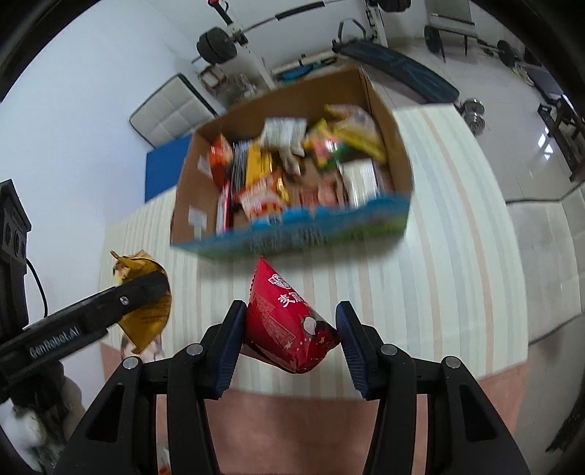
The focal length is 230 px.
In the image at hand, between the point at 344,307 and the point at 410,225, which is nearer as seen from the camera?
the point at 344,307

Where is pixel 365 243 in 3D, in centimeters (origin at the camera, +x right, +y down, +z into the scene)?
(10.3, -0.5, 30.1)

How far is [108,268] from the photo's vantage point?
24.44 inches

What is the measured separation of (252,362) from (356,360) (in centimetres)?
29.4

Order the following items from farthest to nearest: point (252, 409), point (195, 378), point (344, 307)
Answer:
1. point (252, 409)
2. point (344, 307)
3. point (195, 378)

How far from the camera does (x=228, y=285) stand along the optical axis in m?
0.38

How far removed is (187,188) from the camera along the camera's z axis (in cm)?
35.0

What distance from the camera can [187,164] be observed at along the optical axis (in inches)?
13.90

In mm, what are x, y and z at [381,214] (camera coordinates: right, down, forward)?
(93, -34, 217)

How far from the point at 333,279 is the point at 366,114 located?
0.795 feet

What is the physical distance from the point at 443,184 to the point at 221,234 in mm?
321

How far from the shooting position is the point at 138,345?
115 millimetres

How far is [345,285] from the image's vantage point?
300mm

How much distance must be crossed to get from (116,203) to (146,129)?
422 mm

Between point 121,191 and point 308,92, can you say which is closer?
point 308,92

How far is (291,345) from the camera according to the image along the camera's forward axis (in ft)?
0.29

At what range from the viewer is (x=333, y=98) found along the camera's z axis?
315 millimetres

